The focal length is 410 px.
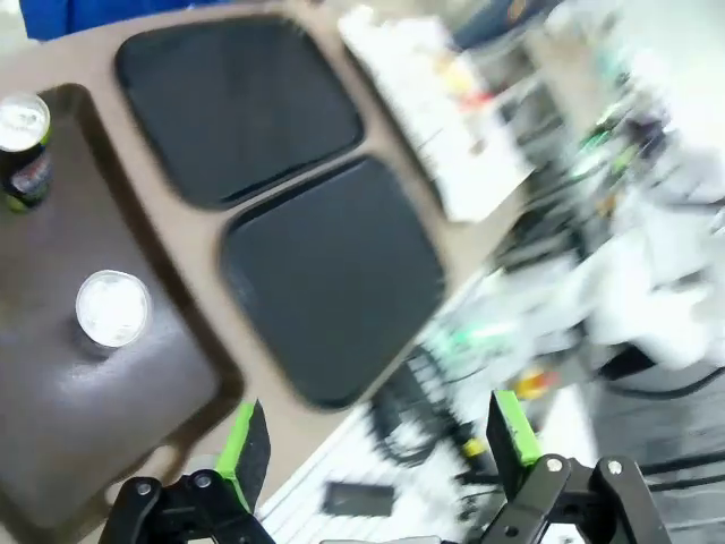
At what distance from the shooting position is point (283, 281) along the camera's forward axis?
478 millimetres

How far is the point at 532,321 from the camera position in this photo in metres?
0.880

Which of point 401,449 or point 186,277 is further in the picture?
point 401,449

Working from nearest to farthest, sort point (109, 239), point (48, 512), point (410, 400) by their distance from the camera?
point (48, 512), point (109, 239), point (410, 400)

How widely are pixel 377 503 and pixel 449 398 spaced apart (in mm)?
291

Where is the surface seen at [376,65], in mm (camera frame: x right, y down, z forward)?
(25, -364, 644)

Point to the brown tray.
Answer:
(68, 453)

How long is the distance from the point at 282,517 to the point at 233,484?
0.541 metres

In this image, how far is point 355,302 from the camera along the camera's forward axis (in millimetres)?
542

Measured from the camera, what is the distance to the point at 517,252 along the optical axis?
2.743m

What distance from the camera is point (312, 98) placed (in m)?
0.580

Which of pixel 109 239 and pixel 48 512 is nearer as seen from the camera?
pixel 48 512

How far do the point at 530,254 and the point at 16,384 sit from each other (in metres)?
2.827

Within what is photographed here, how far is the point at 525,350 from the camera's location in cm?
96.9

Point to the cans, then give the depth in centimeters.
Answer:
[111, 309], 23.8 centimeters

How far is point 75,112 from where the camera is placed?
1.122ft

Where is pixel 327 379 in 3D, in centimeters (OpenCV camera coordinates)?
(-4.1, 12.3, 48.4)

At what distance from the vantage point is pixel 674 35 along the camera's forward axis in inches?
96.05

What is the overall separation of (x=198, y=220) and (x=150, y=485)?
0.371 m
